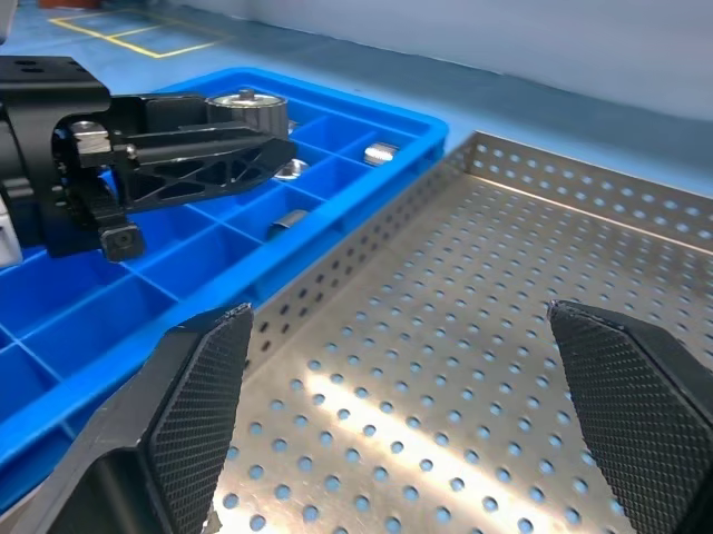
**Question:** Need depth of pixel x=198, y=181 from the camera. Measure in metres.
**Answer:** 0.184

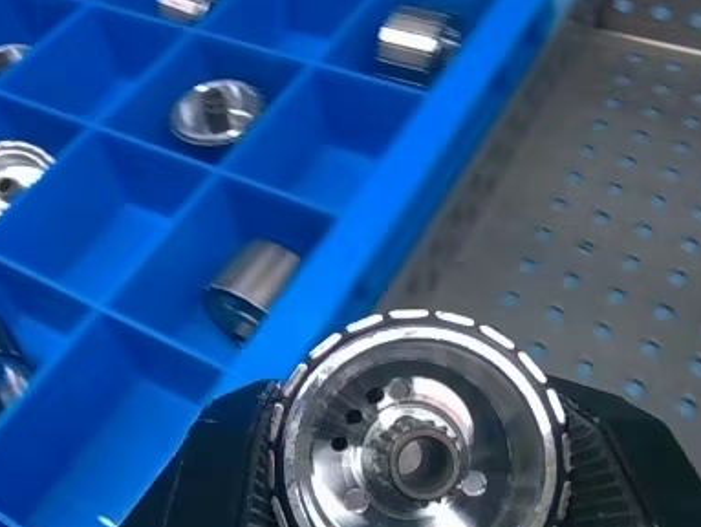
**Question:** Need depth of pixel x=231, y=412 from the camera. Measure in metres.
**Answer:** 0.082

